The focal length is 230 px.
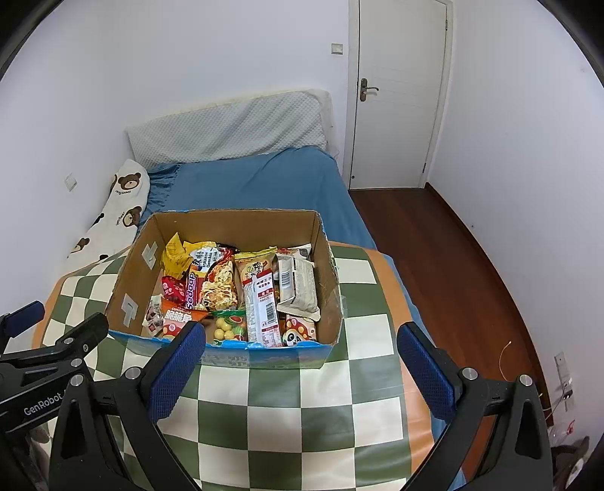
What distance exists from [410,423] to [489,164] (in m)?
1.724

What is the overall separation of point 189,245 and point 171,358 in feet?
1.343

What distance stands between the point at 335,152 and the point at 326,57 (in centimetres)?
76.3

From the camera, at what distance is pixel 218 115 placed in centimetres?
132.8

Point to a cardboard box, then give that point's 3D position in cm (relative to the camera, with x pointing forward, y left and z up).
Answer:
[324, 264], at (37.4, -3.6, -1.6)

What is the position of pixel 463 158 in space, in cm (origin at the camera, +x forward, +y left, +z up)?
(142.3, -128.2, 77.4)

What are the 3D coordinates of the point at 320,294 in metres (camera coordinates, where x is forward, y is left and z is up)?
(0.380, -0.029, -0.064)

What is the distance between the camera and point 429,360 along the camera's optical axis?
77 mm

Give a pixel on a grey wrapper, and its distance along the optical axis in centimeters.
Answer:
(298, 287), 35.5 centimeters

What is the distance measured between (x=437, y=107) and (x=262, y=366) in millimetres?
2147

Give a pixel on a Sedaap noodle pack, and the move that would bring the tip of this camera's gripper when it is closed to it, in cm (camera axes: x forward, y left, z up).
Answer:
[193,287], offset (23.8, 18.6, -1.9)

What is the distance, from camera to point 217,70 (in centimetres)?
111.4

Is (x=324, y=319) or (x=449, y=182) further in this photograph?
(x=449, y=182)

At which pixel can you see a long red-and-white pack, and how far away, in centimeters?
(263, 305), 34.3 centimeters

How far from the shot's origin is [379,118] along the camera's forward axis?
152.2 cm

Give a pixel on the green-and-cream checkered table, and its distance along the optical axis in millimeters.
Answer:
(302, 407), 293 millimeters

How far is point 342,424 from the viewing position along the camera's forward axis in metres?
0.277

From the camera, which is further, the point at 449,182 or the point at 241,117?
the point at 449,182

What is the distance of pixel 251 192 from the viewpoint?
3.991ft

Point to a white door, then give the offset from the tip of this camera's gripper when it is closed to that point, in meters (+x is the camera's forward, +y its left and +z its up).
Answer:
(395, 94), offset (1.239, -0.711, 1.258)

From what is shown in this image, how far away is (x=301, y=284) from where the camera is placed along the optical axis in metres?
0.363

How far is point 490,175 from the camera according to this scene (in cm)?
118.6

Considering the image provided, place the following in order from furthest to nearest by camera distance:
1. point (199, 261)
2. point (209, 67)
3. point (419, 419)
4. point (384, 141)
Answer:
point (384, 141) > point (209, 67) > point (199, 261) > point (419, 419)
